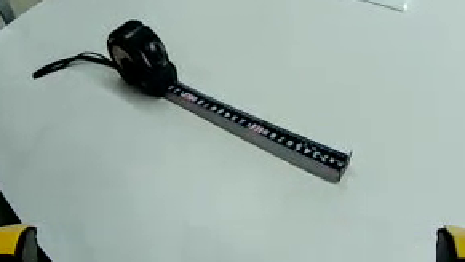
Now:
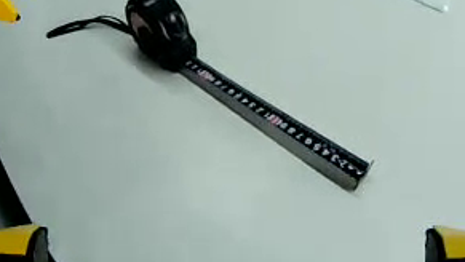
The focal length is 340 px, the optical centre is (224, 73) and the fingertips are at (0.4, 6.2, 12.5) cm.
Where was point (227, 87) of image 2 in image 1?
[209, 104]
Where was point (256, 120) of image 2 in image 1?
[239, 131]
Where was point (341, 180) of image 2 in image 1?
[325, 174]
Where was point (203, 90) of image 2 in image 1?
[187, 110]
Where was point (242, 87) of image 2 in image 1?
[222, 102]
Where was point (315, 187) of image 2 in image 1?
[301, 185]
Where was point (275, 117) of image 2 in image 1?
[257, 126]
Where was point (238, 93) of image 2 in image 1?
[220, 109]
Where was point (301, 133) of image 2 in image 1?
[282, 137]
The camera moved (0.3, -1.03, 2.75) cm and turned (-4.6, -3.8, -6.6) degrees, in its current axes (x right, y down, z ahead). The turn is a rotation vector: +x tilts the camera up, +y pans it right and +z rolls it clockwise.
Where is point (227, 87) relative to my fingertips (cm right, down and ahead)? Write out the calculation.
Match in image 1: (209, 104)
Lens distortion: too large to triangulate
Depth by eye ≈ 36.1 cm
Right of the camera = (x − centre x) × depth ÷ focal length = (227 − 224) × 36.1 ÷ 340 = 0.3 cm
Down from the camera = (y − centre y) × depth ÷ focal length = (87 − 73) × 36.1 ÷ 340 = 1.5 cm
Offset = (right, down, depth) − fingertips = (0.3, 1.5, 36.1) − (0.4, 6.2, 12.5) = (-0.1, -4.7, 23.6) cm
Would the fingertips close on that exact spot? no
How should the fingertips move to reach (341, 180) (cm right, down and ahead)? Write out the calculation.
Match in image 1: (325, 174)
Lens distortion: large, but it mostly cancels out here
With the camera's turn undone = (325, 174) rotated by (4.6, 3.8, 6.6) degrees = (337, 159)
Shift in y = 159 − 180 = -21 px
Pixels from centre = 159 − 73 = 86 px
Depth = (focal length × move down − pixels from centre × move ahead) ÷ shift = (340 × (-1.03) − 86 × 2.75) ÷ (-21) = (-350.2 − 236.5) ÷ (-21) = -586.7 ÷ (-21) = 27.9 cm
Right of the camera ≈ 10.4 cm
Down from the camera ≈ 9.5 cm
Offset = (right, down, depth) − fingertips = (10.4, 9.5, 27.9) − (0.4, 6.2, 12.5) = (10.0, 3.3, 15.4) cm
Would the fingertips close on that exact spot? no
